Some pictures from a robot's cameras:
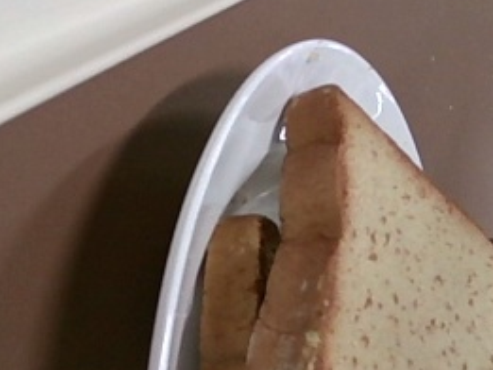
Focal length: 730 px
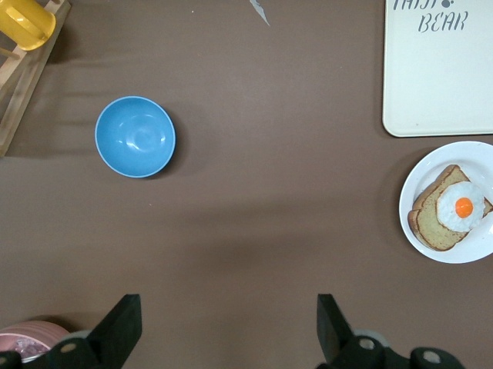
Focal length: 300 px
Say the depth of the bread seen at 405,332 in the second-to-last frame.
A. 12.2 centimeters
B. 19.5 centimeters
B
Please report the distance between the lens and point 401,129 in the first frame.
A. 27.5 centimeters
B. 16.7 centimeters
A
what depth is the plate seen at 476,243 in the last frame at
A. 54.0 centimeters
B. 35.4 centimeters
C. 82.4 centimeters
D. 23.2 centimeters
A
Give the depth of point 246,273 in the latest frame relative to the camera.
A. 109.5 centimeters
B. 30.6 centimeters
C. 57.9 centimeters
C
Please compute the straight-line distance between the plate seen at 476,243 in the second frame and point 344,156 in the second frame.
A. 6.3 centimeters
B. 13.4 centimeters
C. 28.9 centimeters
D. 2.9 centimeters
C
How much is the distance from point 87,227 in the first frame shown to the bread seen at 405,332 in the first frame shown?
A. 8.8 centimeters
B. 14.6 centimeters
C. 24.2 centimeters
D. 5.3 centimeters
A
